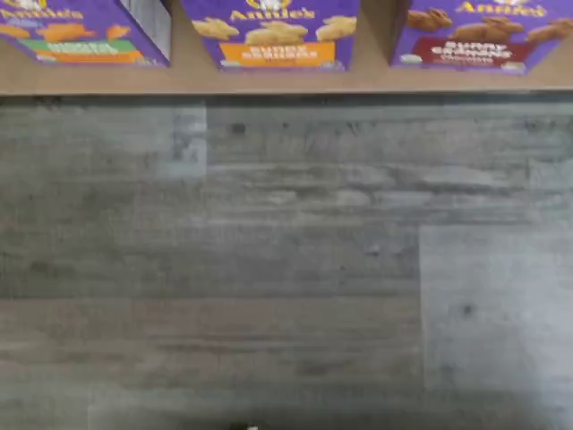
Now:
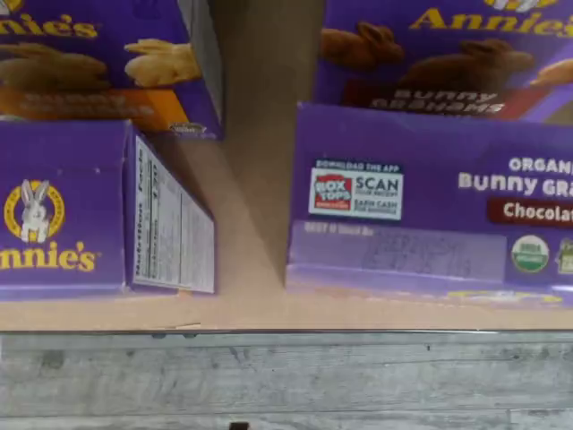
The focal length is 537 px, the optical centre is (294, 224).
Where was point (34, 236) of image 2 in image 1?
out of view
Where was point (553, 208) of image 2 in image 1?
out of view
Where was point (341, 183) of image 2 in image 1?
out of view
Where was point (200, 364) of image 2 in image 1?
[328, 132]
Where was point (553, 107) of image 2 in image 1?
out of view
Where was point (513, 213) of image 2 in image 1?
out of view
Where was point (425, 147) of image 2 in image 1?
out of view
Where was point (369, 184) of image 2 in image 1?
out of view
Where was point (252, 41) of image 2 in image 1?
out of view
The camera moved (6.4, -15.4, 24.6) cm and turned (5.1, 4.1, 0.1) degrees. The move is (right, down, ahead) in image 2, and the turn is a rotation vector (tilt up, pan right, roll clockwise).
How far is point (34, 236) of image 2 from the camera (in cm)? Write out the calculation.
Match in image 1: out of view, so can't triangulate
Depth ≈ 14.1 cm
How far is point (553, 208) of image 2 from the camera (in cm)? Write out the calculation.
Match in image 1: out of view, so can't triangulate
Depth ≈ 14.5 cm
